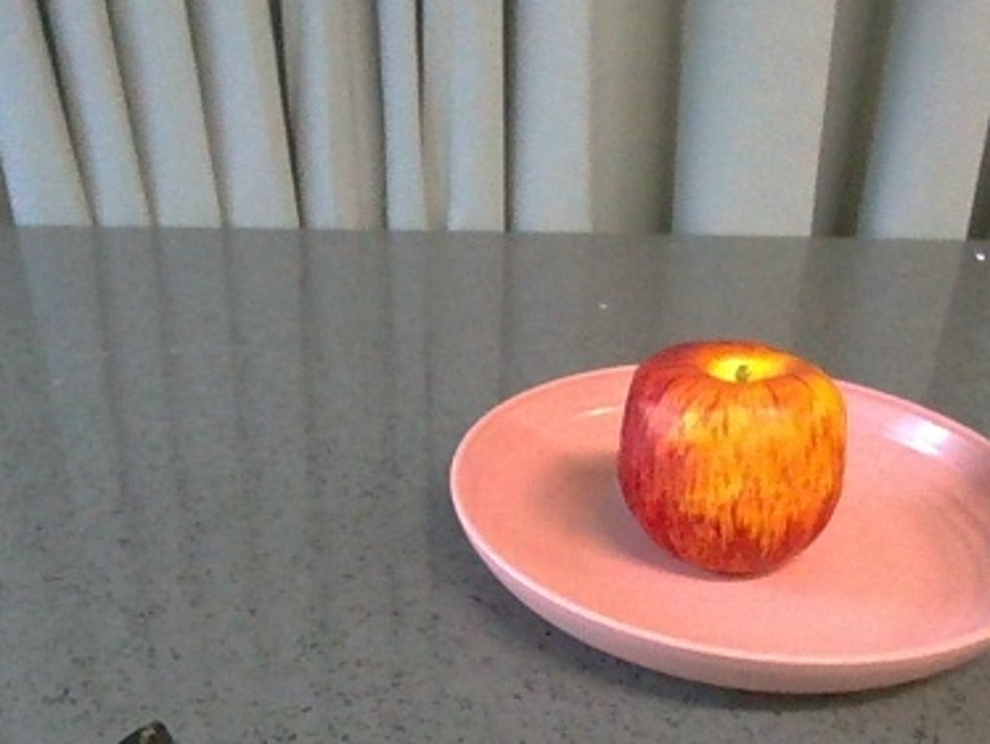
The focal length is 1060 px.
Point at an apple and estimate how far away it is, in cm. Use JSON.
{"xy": [734, 456], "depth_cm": 30.0}
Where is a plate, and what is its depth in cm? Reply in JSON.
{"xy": [933, 594], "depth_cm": 32.9}
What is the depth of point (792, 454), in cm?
30.3
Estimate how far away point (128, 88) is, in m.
0.676
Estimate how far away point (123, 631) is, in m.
0.317
